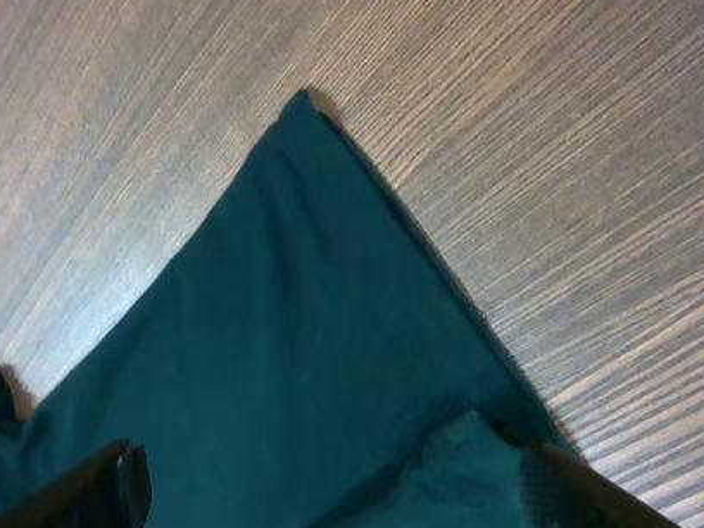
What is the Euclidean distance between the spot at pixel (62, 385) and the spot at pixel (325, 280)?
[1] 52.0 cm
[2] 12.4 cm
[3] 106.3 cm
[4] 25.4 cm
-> 4
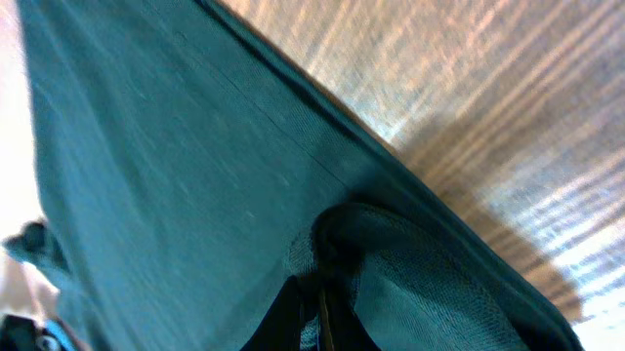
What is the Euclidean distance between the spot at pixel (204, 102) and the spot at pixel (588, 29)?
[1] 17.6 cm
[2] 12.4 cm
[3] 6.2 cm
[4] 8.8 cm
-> 2
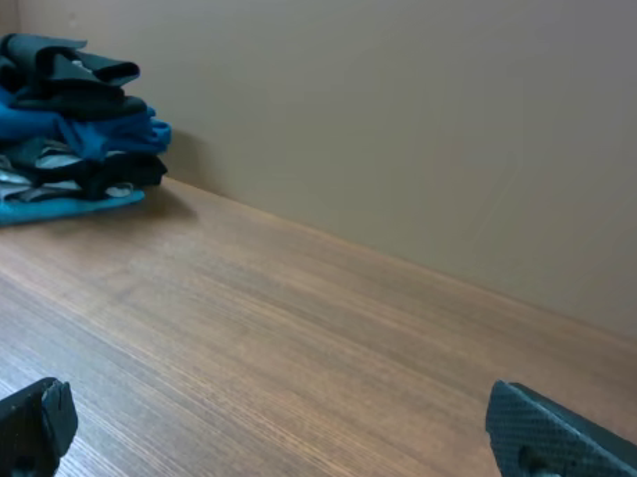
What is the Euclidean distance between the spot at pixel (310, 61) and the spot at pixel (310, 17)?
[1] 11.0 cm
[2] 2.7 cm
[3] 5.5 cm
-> 3
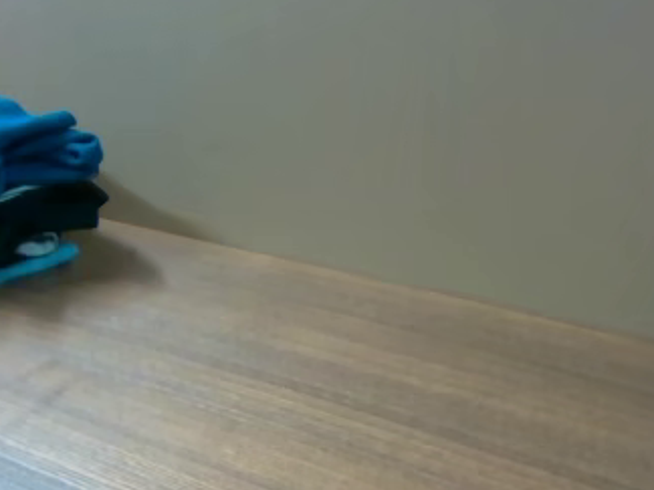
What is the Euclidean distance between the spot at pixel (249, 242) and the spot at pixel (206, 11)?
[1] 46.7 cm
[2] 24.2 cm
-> 2
